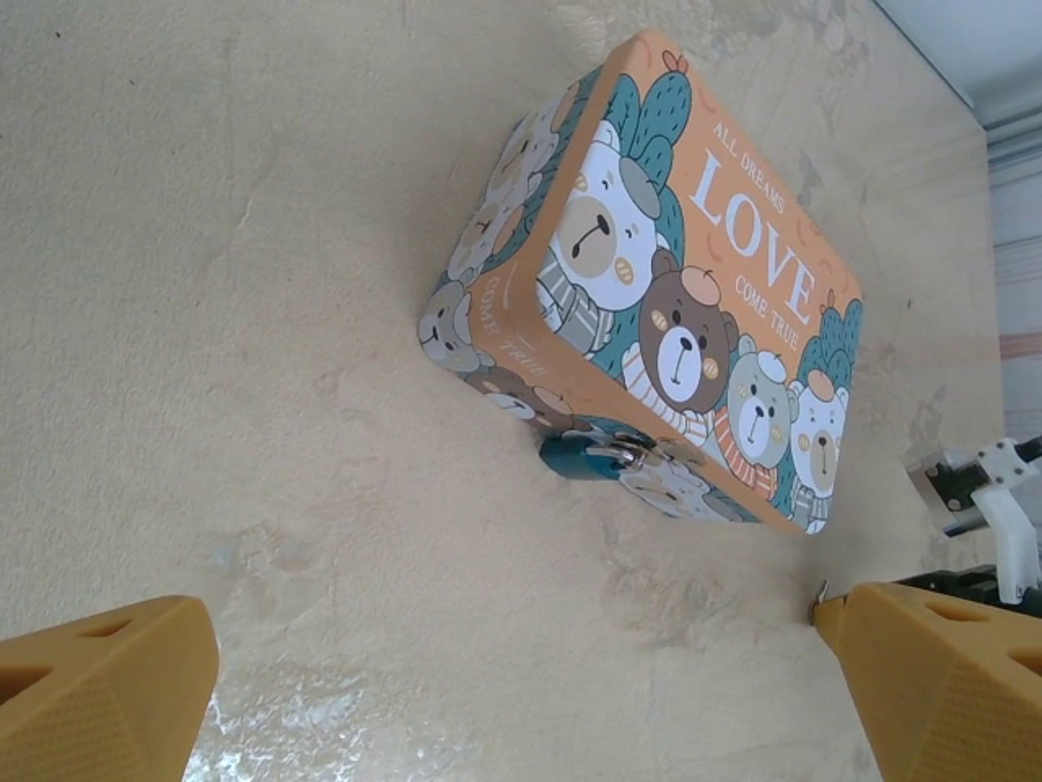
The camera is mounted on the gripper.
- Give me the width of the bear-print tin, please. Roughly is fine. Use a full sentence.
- The width across the bear-print tin works out to 18 cm.
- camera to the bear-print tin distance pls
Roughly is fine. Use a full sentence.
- The image puts the bear-print tin at a depth of 20 cm.
